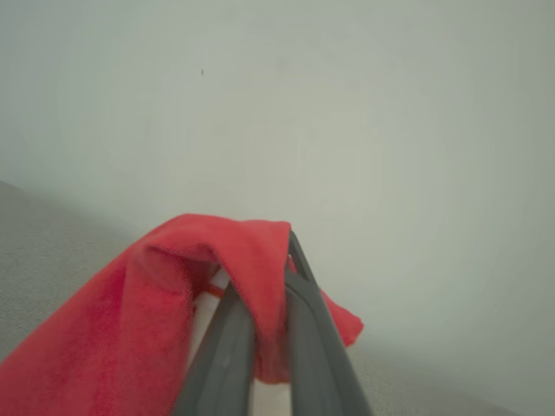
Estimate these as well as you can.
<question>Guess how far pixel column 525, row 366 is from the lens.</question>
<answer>About 40.7 centimetres.</answer>
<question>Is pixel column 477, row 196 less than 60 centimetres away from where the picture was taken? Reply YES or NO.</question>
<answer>YES.</answer>
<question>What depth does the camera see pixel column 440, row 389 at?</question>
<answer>About 29.5 centimetres.</answer>
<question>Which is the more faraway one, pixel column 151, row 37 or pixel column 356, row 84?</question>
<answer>Pixel column 151, row 37.</answer>
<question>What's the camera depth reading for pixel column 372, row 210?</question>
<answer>About 42.8 centimetres.</answer>
